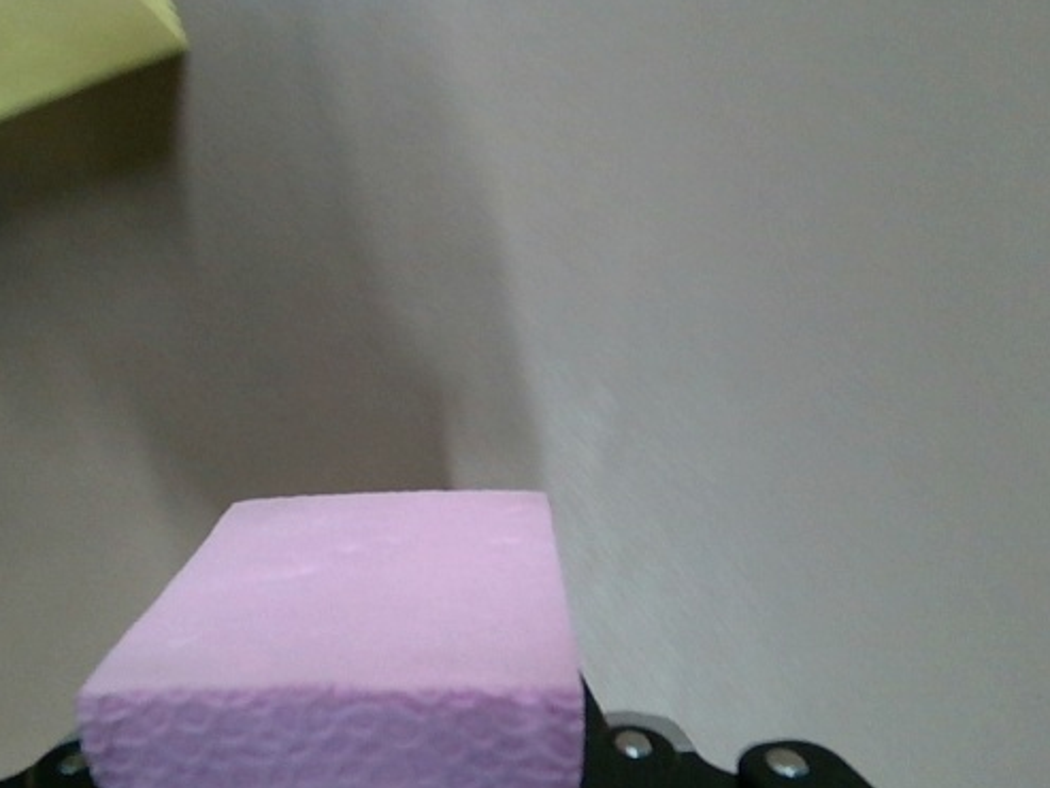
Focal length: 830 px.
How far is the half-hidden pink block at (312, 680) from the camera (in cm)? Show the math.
True size ≈ 5.9 cm
Opposite edges: (90, 680), (578, 680)
Size in pixels = 578 - 90 = 488 px
Distance from the camera = focal length × true size / size in pixels = 830 × 5.9 / 488 = 10.0 cm
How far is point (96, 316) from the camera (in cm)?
20.8
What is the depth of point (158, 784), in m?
0.103
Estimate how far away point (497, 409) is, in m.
0.215
